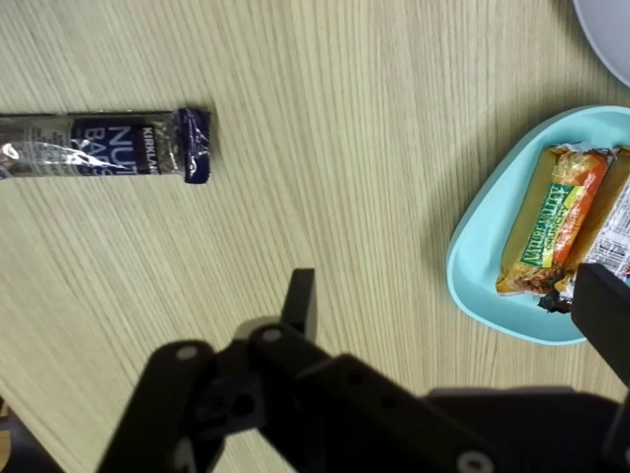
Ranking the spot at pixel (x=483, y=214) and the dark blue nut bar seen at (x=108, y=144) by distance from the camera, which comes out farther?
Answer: spot at pixel (x=483, y=214)
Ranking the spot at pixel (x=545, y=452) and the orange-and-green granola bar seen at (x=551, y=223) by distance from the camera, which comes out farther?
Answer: orange-and-green granola bar seen at (x=551, y=223)
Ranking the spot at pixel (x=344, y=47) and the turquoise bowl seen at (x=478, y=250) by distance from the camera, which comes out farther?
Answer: turquoise bowl seen at (x=478, y=250)
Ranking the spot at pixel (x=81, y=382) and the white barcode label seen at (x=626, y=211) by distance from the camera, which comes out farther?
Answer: spot at pixel (x=81, y=382)
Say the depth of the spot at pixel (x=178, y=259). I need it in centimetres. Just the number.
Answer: 35.1
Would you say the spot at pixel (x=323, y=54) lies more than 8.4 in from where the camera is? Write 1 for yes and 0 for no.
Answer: 1
